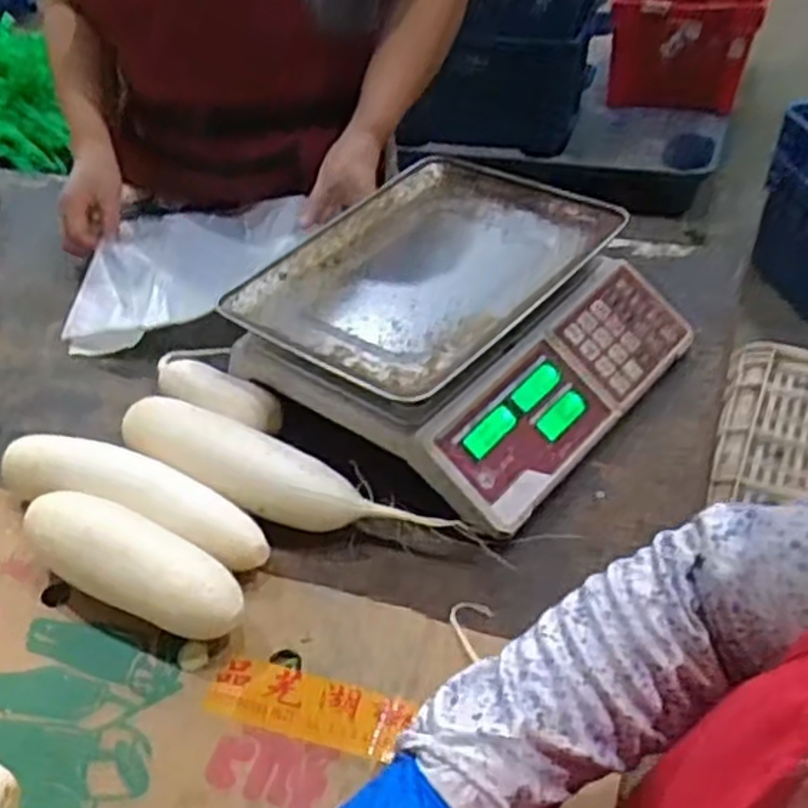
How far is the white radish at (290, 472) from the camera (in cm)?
72.4
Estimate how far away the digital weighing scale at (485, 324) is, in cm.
80.1
